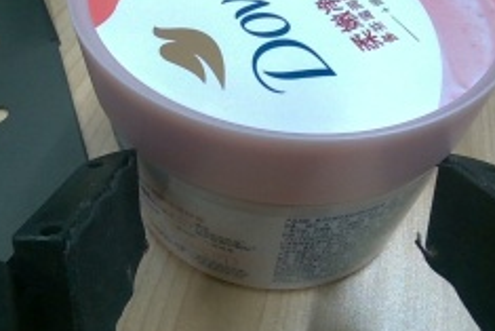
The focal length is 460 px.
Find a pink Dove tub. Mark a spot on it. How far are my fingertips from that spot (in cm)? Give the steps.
Where the fingertips would meet: pixel (283, 199), depth ~ 11.4 cm
Pink Dove tub: pixel (302, 41), depth ~ 7.9 cm
Forward = object depth - fingertip depth = 7.9 - 11.4 = -3.5 cm
Right of the fingertips ~ 0.0 cm
Down from the fingertips ~ -3.0 cm
Straight-line distance = sqrt(forward**2 + right**2 + down**2) = sqrt((-3.5)**2 + 0.0**2 + (-3.0)**2) = 4.6 cm
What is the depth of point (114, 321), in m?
0.08
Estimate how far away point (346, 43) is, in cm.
7.9
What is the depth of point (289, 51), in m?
0.08
